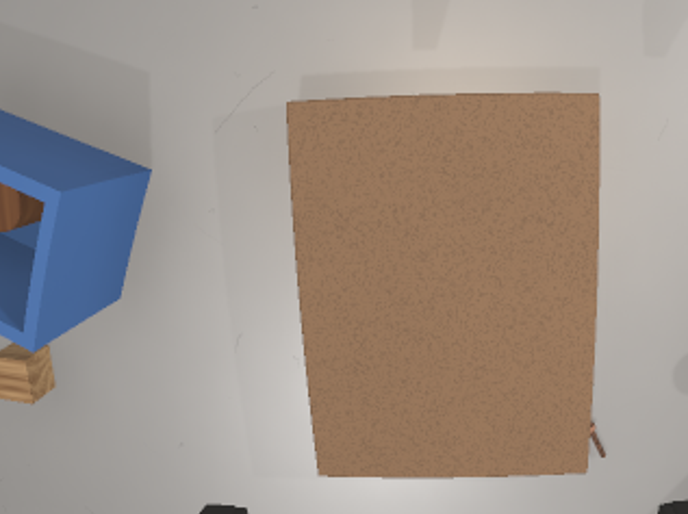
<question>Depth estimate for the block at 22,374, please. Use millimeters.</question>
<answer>317</answer>
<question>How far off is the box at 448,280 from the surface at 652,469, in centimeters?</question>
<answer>15.0</answer>
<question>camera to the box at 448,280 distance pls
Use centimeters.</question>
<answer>27.0</answer>
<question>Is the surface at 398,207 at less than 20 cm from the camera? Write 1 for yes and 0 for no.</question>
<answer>0</answer>
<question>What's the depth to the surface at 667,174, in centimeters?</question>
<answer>26.3</answer>
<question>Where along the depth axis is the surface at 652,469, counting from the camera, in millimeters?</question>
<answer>294</answer>
